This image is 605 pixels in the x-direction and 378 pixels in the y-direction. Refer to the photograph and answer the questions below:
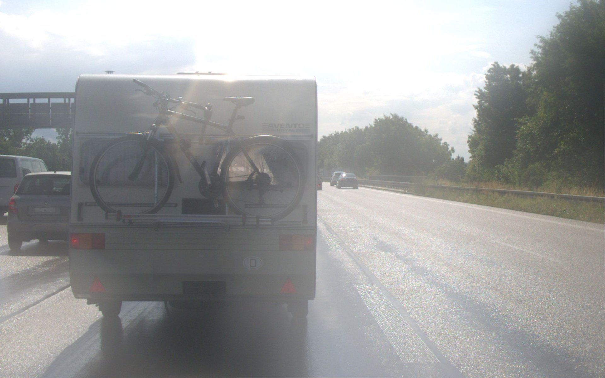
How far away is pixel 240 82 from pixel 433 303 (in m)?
4.27

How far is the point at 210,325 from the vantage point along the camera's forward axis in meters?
10.7

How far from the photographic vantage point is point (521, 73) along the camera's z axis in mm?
71318

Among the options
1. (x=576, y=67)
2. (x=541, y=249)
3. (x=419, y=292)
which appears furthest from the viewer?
(x=576, y=67)

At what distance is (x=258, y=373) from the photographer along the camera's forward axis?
8.81 metres

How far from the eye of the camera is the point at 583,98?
46294 millimetres

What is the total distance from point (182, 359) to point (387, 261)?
32.7ft

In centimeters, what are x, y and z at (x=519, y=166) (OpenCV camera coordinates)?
(1297, -111, 6390)

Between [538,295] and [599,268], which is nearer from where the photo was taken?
[538,295]

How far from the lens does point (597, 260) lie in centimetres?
1877

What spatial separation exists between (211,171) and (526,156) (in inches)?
2044

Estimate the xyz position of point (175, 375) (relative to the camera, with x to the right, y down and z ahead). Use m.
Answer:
(-0.99, 1.50, 8.57)

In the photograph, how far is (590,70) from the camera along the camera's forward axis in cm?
4571

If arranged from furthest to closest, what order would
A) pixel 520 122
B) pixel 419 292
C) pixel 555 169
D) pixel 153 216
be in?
pixel 520 122, pixel 555 169, pixel 419 292, pixel 153 216

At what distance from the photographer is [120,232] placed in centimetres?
912

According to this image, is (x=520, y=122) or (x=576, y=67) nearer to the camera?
(x=576, y=67)

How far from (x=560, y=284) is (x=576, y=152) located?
4329 cm

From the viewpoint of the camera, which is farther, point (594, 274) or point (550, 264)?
point (550, 264)

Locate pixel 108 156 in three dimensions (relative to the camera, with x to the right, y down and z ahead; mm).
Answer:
(-1596, -237, 8991)

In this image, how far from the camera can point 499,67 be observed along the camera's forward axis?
235 ft

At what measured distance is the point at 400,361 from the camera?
28.7ft

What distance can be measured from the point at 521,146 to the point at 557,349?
62.0 m

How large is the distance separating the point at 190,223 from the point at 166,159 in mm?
593
